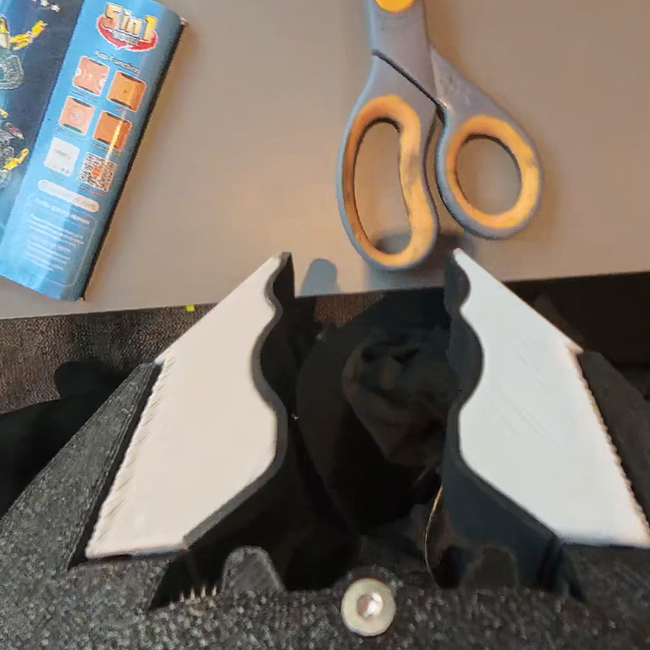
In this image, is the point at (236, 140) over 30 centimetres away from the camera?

no

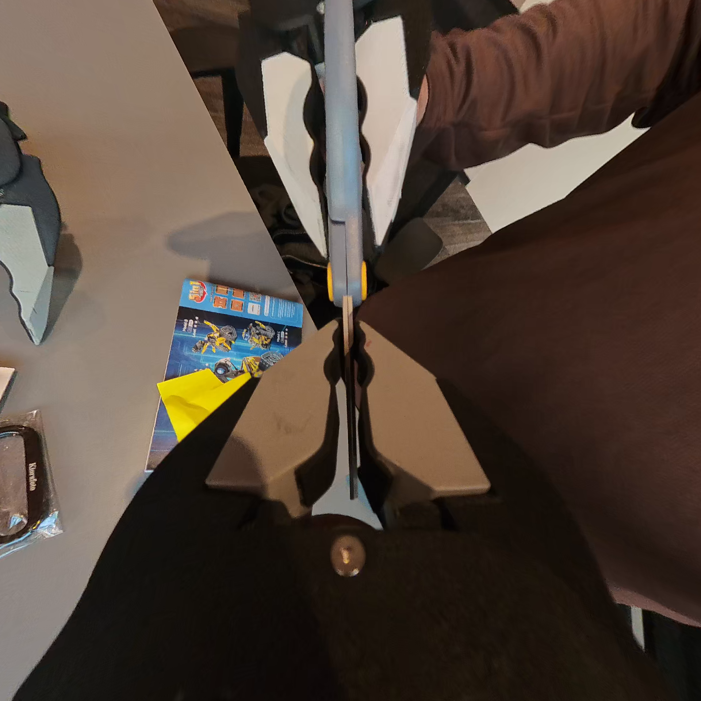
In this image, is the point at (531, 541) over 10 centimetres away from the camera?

no

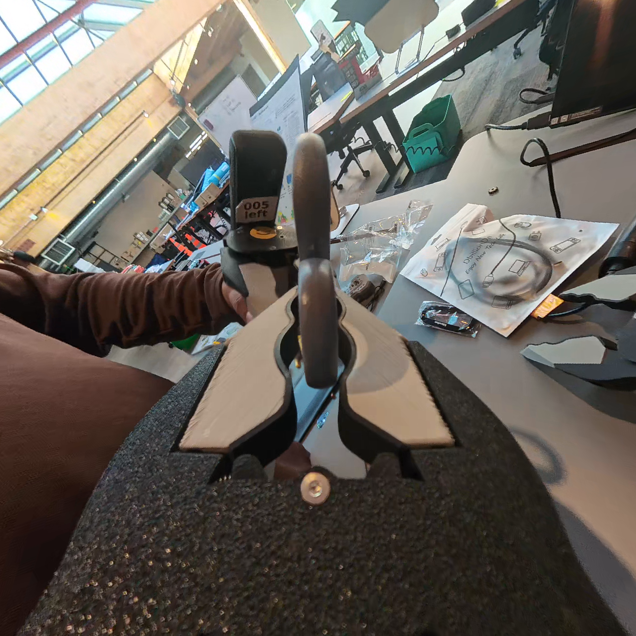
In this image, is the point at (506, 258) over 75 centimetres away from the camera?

no

